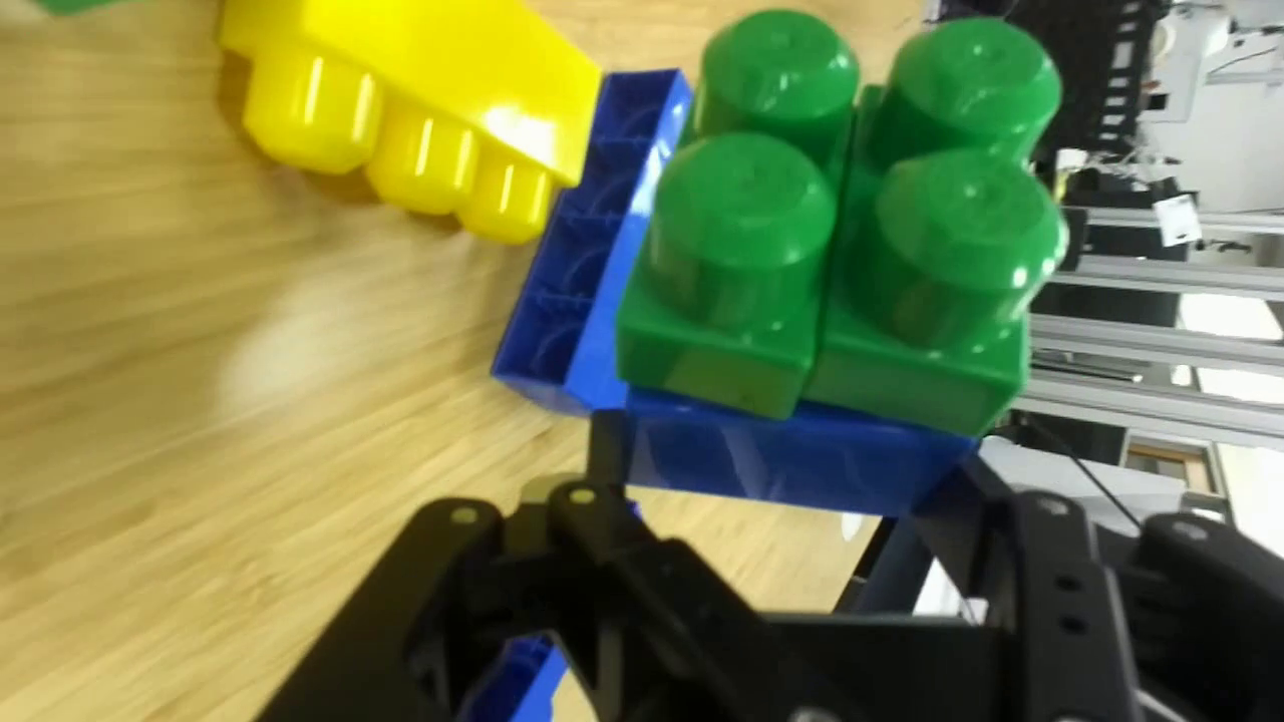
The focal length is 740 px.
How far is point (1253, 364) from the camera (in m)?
2.125
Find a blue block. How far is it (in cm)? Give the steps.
Position in the image: (840, 459)
Opposite edges: (623, 431), (946, 472)
Apparent size = sqrt((946 - 623)^2 + (472 - 431)^2) = 326 px
True size ≈ 6.0 cm
Distance from the camera = focal length * true size / apparent size = 740 * 6.0 / 326 = 13.6 cm
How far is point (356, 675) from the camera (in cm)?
8.2
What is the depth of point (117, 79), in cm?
14.0
